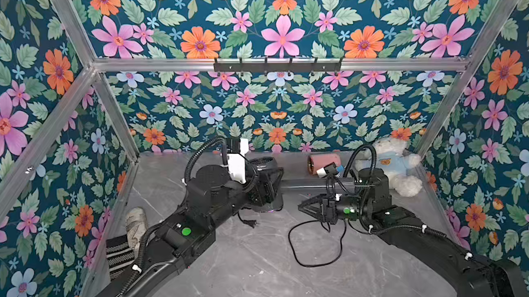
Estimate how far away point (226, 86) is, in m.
1.030
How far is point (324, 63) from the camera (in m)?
0.944
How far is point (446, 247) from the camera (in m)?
0.527
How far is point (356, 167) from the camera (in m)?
1.143
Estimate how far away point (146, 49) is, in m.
0.920
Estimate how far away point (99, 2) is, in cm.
82.0
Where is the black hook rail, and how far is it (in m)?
(266, 67), 0.934 m
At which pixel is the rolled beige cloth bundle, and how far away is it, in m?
(136, 219), 0.991 m
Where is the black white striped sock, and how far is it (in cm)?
(114, 250), 95.0 cm
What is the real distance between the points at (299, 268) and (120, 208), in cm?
68.7
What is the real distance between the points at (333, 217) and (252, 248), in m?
0.338
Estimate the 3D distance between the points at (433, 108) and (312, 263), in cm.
72.4
